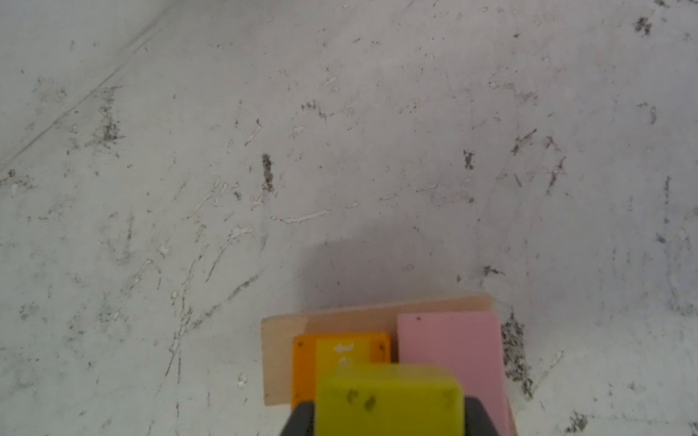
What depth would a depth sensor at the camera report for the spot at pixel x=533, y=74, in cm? 16.7 centimetres
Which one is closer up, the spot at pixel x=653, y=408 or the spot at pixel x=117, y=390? The spot at pixel x=653, y=408
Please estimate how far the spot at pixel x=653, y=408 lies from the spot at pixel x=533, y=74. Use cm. 12.9 centimetres
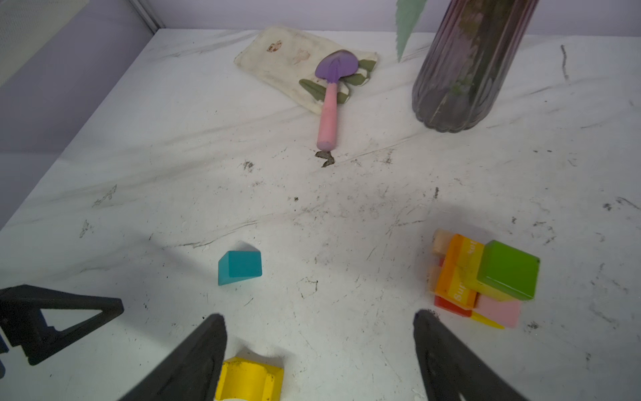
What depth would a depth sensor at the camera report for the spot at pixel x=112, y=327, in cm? 28.6 centimetres
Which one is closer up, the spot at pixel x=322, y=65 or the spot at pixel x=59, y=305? The spot at pixel x=59, y=305
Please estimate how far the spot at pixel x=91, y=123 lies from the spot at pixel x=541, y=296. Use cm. 76.8 centimetres
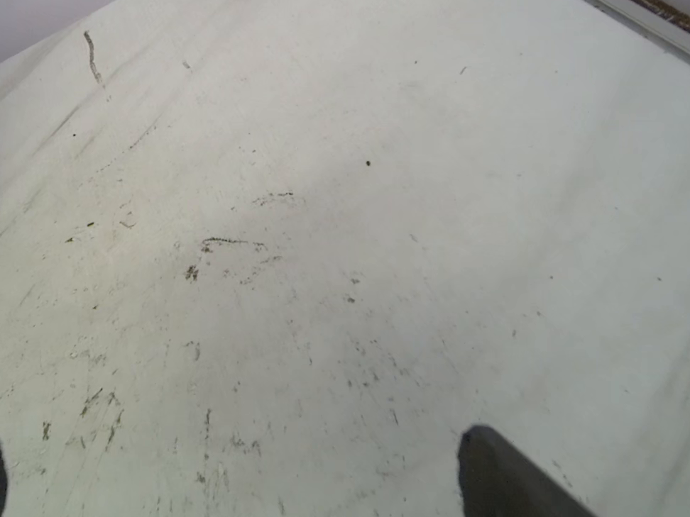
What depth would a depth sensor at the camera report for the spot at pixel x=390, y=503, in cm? 19.5 centimetres
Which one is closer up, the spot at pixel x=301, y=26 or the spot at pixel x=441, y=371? The spot at pixel x=441, y=371
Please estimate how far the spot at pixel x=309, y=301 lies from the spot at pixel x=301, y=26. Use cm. 18.4 centimetres
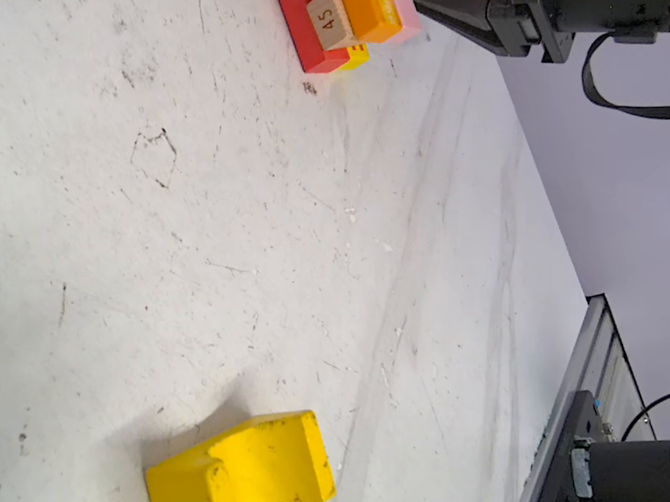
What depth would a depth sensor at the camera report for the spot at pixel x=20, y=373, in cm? 13.6 centimetres
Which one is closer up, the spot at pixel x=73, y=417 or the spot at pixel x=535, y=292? The spot at pixel x=73, y=417
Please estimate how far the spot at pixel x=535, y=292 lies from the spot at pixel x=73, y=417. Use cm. 48.5 centimetres
